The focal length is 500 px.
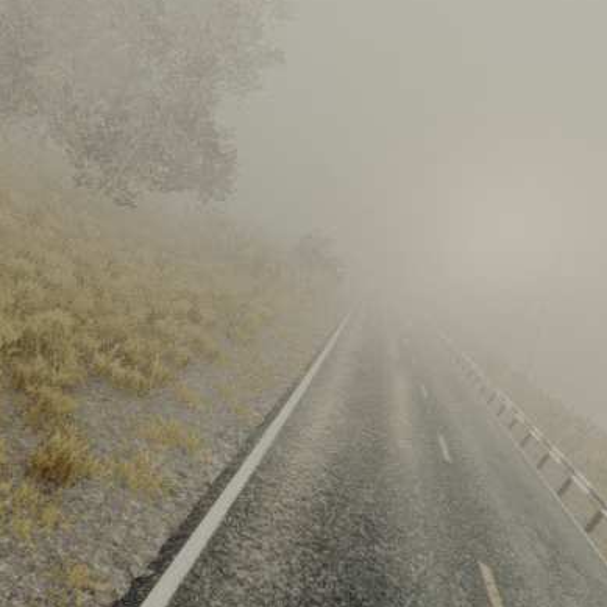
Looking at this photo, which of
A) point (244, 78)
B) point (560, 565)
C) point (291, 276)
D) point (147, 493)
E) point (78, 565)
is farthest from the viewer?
point (291, 276)

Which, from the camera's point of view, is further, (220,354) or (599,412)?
(599,412)

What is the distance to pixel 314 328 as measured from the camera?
1992 cm

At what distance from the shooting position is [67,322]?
7330mm

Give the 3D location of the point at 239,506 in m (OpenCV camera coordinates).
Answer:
(-0.79, 2.43, 5.86)

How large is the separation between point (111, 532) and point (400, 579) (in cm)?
353

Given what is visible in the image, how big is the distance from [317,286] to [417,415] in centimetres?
1665

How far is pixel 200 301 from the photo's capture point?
1282 cm

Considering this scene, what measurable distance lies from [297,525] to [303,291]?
68.6ft

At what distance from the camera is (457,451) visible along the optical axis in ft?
42.6

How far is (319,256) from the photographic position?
1332 inches

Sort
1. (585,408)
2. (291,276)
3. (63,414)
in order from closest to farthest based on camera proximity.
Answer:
1. (63,414)
2. (291,276)
3. (585,408)

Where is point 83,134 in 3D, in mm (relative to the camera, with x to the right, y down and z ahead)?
(-8179, -6197, 17618)

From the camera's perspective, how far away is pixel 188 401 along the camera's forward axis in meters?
8.11

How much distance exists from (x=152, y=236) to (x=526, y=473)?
600 inches

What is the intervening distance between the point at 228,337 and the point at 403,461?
5247 mm

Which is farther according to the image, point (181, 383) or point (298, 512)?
point (181, 383)

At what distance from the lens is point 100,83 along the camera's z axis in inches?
875

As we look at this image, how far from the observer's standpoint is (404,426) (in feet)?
41.4

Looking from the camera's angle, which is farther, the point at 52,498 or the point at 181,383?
the point at 181,383

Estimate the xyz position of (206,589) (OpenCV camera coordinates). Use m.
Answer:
(-0.89, 2.59, 4.37)

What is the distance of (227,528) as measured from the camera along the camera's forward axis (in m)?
5.35

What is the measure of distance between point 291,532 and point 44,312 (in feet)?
16.1
